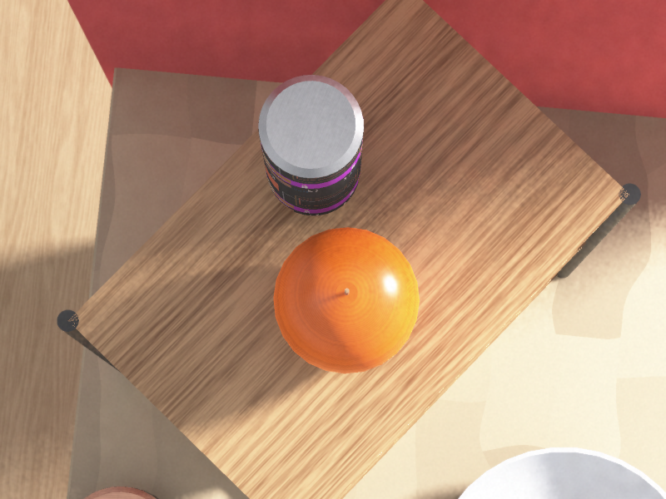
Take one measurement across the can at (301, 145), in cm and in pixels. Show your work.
True size ≈ 5.1 cm
Edge pixels: (260, 145), (362, 145)
Size in pixels = 362 - 260 = 102 px
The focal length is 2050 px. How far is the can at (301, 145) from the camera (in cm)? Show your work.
Depth = focal length * true size / size in pixels = 2050 * 5.1 / 102 = 102.5 cm
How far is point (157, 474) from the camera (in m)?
1.48
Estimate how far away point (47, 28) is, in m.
2.47
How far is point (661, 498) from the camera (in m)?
1.44
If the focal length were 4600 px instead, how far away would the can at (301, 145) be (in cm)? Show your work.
Depth = focal length * true size / size in pixels = 4600 * 5.1 / 102 = 230.0 cm
